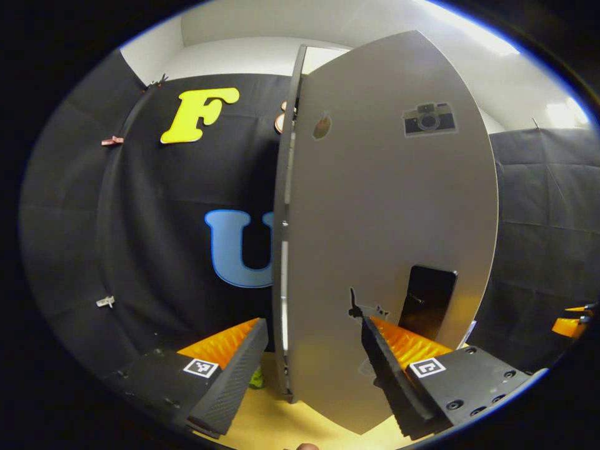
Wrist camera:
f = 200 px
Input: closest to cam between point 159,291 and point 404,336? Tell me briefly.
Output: point 404,336
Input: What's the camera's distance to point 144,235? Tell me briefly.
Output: It's about 22.2 in away.
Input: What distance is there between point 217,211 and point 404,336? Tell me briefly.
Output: Estimated: 25.7 in.
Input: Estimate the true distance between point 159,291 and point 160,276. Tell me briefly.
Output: 2.8 in or so.
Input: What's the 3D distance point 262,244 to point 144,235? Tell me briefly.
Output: Just about 18.0 in.
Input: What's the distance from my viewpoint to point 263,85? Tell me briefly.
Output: Depth: 26.3 in.
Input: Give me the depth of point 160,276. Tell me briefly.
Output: About 22.9 in from the camera.
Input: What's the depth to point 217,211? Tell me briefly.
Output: About 25.0 in.
